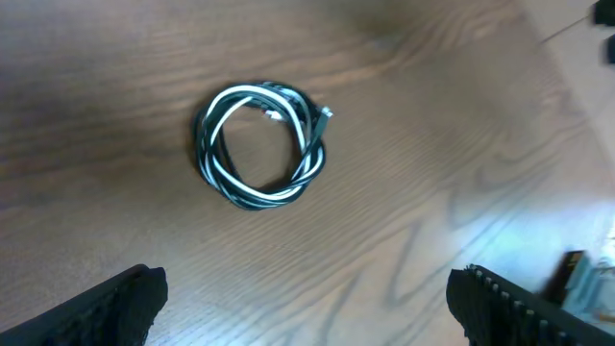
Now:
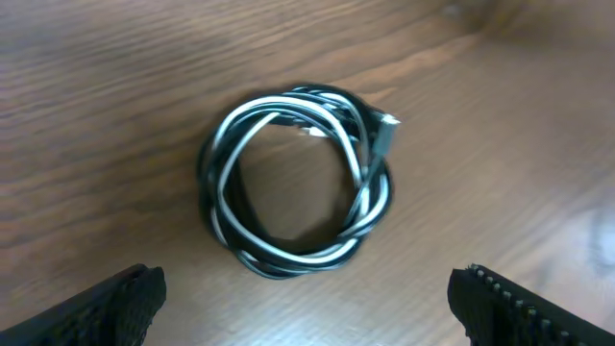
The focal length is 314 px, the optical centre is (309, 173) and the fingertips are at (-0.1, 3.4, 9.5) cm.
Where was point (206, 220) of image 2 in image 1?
[197, 167]
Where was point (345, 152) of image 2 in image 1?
[296, 130]
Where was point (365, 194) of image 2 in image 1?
[307, 159]
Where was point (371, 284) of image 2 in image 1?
[308, 221]
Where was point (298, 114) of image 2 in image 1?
[266, 101]
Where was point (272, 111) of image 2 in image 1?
[248, 96]
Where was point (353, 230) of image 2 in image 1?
[298, 180]
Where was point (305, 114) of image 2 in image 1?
[271, 101]
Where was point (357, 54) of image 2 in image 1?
[306, 65]
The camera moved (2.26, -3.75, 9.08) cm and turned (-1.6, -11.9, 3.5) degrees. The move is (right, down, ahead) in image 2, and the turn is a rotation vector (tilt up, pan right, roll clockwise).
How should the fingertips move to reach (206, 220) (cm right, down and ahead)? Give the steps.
In image 1: (197, 167)
Lens distortion: small
With the camera's turn undone = (197, 167) rotated by (1.6, 11.9, -3.5) degrees = (266, 163)
Parallax in x = 266 - 206 = 60 px
Pixels from centre = 266 - 309 = -43 px
Depth = (focal length * move right - pixels from centre * move ahead) / parallax = (314 * 2.26 - (-43) * 9.08) / 60 = (709.64 - (-390.44)) / 60 = 1100.08 / 60 = 18.3 cm
Right of the camera = (x - centre x) * depth / focal length = (206 - 309) * 18.3 / 314 = -6.0 cm
Down from the camera = (y - centre y) * depth / focal length = (220 - 173) * 18.3 / 314 = 2.7 cm
Offset = (right, down, depth) - fingertips = (-6.0, 2.7, 18.3) - (-0.1, 3.4, 9.5) = (-5.9, -0.7, 8.8) cm
Between the fingers? no
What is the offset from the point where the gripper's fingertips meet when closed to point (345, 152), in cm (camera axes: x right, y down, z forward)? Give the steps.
In image 1: (296, 130)
Lens distortion: small
With the camera's turn undone = (296, 130) rotated by (1.6, 11.9, -3.5) degrees = (359, 119)
Parallax in y = 119 - 152 = -33 px
Pixels from centre = 119 - 173 = -54 px
Depth = (focal length * move down - pixels from centre * move ahead) / parallax = (314 * (-3.75) - (-54) * 9.08) / (-33) = (-1177.5 - (-490.32)) / (-33) = -687.18 / (-33) = 20.8 cm
Right of the camera = (x - centre x) * depth / focal length = (345 - 309) * 20.8 / 314 = 2.4 cm
Down from the camera = (y - centre y) * depth / focal length = (152 - 173) * 20.8 / 314 = -1.4 cm
Offset = (right, down, depth) - fingertips = (2.4, -1.4, 20.8) - (-0.1, 3.4, 9.5) = (2.5, -4.8, 11.3) cm
Between the fingers? no
